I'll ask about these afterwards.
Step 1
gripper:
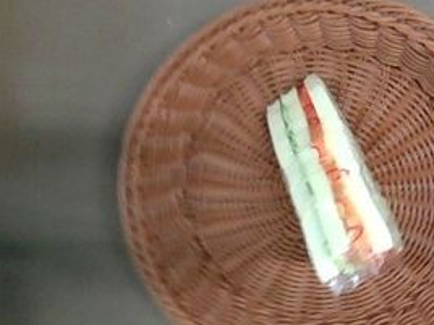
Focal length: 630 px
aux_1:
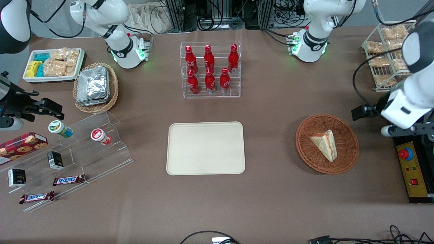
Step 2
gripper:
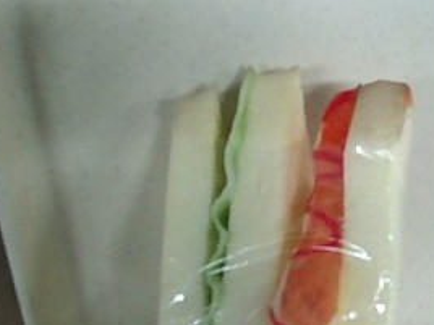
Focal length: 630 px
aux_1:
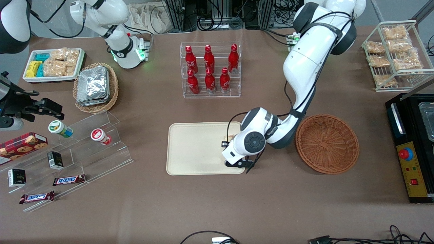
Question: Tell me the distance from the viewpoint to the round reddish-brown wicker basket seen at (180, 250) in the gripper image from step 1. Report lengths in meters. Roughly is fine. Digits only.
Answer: 0.51

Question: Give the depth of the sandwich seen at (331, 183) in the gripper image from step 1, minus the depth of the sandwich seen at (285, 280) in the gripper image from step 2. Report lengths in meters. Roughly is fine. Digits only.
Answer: 0.29

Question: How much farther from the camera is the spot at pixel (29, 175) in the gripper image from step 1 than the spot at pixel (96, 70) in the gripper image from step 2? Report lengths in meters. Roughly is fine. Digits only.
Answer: 0.40

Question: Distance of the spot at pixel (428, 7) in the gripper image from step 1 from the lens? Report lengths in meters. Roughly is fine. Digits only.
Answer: 0.46

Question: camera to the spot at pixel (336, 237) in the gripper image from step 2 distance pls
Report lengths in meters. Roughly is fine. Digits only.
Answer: 0.11

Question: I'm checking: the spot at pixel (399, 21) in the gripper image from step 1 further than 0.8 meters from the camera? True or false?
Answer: False

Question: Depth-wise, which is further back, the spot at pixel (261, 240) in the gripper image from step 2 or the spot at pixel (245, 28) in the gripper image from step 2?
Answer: spot at pixel (245, 28) in the gripper image from step 2

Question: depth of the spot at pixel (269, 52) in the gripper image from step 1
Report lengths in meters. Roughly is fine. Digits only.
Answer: 0.47

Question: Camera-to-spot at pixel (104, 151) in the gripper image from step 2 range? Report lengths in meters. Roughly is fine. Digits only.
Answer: 0.15

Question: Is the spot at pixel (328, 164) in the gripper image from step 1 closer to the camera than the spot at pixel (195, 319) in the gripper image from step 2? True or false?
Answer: False

